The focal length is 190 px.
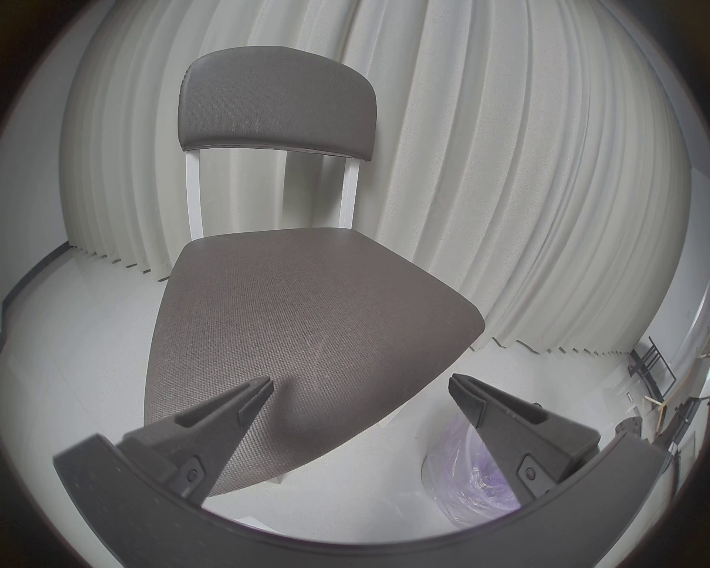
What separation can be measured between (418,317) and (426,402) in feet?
1.684

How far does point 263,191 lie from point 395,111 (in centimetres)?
47.0

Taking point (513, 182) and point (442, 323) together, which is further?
point (513, 182)

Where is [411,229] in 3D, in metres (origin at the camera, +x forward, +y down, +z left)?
(0.541, -0.165, -0.168)

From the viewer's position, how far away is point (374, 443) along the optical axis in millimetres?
409

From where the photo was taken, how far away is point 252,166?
494mm

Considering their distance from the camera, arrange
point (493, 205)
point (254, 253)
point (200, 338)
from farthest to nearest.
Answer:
point (493, 205) → point (254, 253) → point (200, 338)

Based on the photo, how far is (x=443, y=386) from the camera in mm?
598

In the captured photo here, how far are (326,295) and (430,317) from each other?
0.117m

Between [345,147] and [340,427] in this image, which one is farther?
[345,147]

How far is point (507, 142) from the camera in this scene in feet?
1.194

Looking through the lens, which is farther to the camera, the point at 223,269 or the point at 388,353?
the point at 223,269

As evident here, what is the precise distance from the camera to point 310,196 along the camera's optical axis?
21.60 inches

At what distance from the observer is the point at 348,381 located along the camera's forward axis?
0.123 meters

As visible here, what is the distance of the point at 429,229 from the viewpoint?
1.788ft

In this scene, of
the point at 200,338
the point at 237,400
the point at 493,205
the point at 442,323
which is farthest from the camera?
the point at 493,205

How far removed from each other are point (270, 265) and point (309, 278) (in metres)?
0.061

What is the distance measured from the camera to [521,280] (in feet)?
1.747

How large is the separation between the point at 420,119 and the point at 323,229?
419mm

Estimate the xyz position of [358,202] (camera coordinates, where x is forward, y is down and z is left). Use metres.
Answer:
(0.521, -0.238, -0.012)

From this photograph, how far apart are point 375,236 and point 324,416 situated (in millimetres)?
606

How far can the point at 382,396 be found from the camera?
0.121 meters

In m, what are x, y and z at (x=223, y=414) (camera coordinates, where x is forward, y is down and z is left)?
(0.053, 0.048, 0.048)
